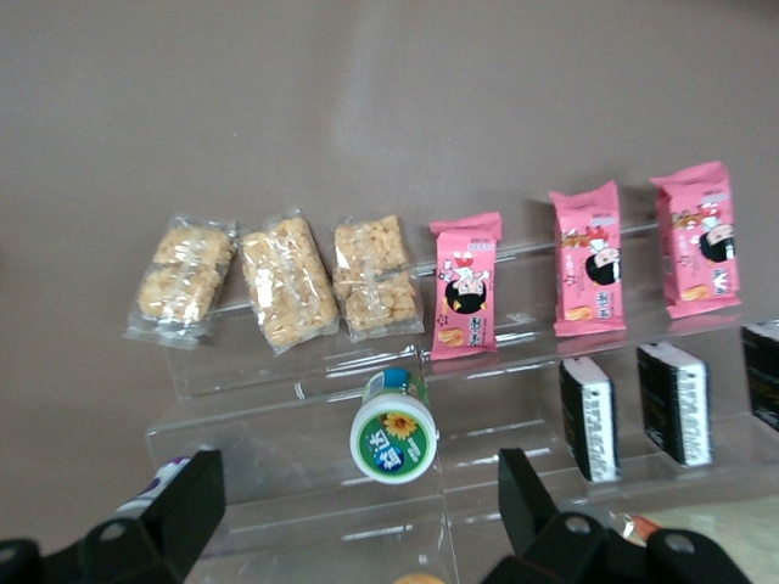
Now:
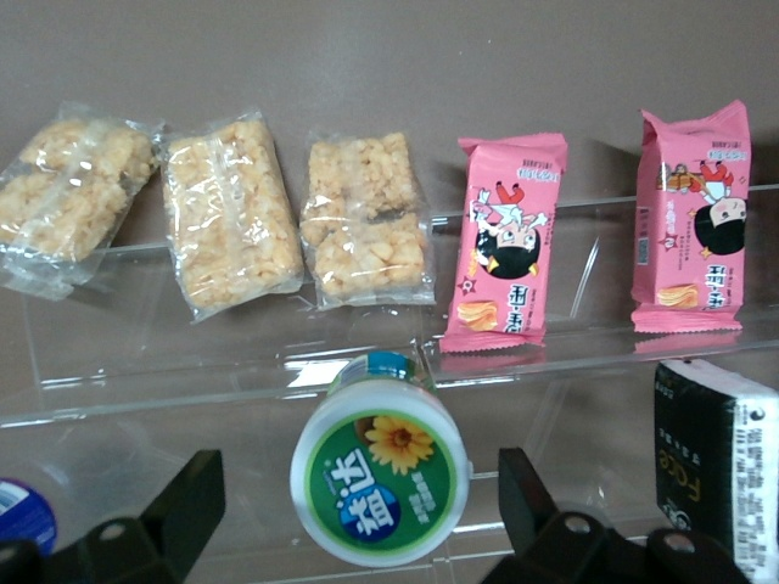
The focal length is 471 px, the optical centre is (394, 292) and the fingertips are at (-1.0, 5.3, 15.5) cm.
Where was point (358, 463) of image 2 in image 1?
[381, 435]
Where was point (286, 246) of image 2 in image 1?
[327, 303]
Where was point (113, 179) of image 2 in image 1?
[211, 267]
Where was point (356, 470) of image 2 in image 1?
[380, 439]
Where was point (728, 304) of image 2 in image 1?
[612, 315]
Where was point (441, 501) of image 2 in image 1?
[423, 450]
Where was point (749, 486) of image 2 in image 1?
[594, 430]
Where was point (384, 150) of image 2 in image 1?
[383, 229]
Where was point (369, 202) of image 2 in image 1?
[376, 265]
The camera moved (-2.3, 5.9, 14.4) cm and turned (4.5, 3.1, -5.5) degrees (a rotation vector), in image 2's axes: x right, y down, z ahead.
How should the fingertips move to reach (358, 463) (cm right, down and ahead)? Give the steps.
In image 1: (381, 435)
Lens distortion: small
Without the rotation = (381, 435) rotated by (-4.5, -3.1, 5.5) degrees = (339, 474)
Disparity in x = 339 − 358 = -19 px
Pixels from centre = 339 − 394 = -55 px
Depth = (focal length × move right − pixels from centre × move ahead) ÷ disparity = (471 × (-2.3) − (-55) × 14.4) ÷ (-19) = (-1083.3 − (-792)) ÷ (-19) = -291.3 ÷ (-19) = 15.3 cm
Right of the camera = (x − centre x) × depth ÷ focal length = (358 − 394) × 15.3 ÷ 471 = -1.2 cm
Down from the camera = (y − centre y) × depth ÷ focal length = (463 − 292) × 15.3 ÷ 471 = 5.6 cm
From the fingertips = (right, down, depth) − fingertips = (-1.2, 5.6, 15.3) − (-1.0, 5.3, 15.5) = (-0.2, 0.3, -0.2) cm
Between the fingers? yes
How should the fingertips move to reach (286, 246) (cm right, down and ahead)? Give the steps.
In image 1: (327, 303)
Lens distortion: small
Without the rotation = (327, 303) rotated by (-4.5, -3.1, 5.5) degrees = (298, 333)
Disparity in y = 333 − 246 = 87 px
Pixels from centre = 333 − 292 = 41 px
Depth = (focal length × move down − pixels from centre × move ahead) ÷ disparity = (471 × 5.9 − 41 × 14.4) ÷ 87 = (2778.9 − 590.4) ÷ 87 = 2188.5 ÷ 87 = 25.2 cm
Right of the camera = (x − centre x) × depth ÷ focal length = (286 − 394) × 25.2 ÷ 471 = -5.8 cm
Down from the camera = (y − centre y) × depth ÷ focal length = (246 − 292) × 25.2 ÷ 471 = -2.5 cm
From the fingertips = (right, down, depth) − fingertips = (-5.8, -2.5, 25.2) − (-1.0, 5.3, 15.5) = (-4.8, -7.8, 9.7) cm
Between the fingers? no
